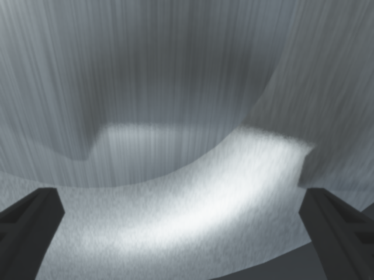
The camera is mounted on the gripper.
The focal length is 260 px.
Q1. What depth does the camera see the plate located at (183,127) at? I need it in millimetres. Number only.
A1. 88

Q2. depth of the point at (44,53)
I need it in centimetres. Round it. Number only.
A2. 7

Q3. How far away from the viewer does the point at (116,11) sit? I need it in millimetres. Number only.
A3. 68

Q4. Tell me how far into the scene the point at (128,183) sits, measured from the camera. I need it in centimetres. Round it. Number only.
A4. 10

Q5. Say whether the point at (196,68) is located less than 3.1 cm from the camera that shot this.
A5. no

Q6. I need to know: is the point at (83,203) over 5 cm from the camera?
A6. yes

